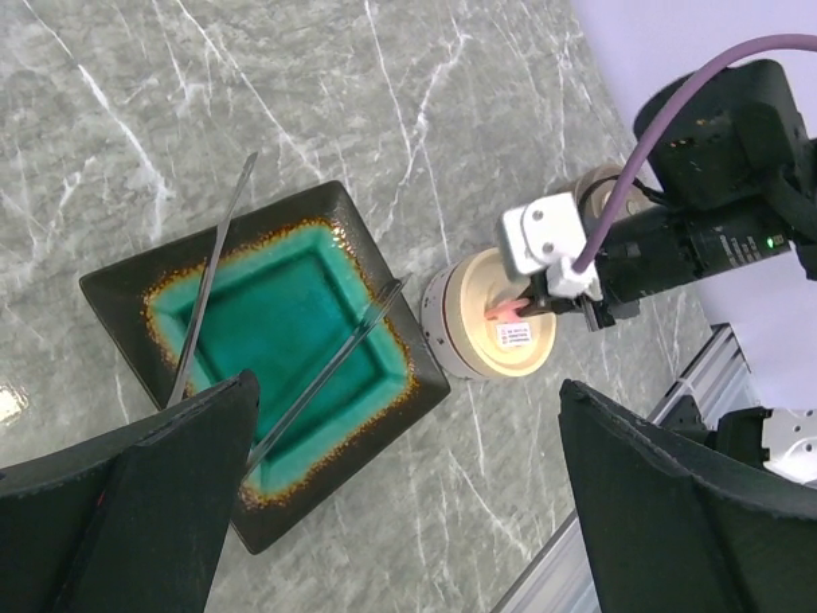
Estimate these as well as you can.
is the square teal tray seen at (303, 265) on the gripper's right side
Reply YES or NO.
NO
how far till the fingertips are even with the square teal tray seen at (303, 265)
Roughly 21.7 cm
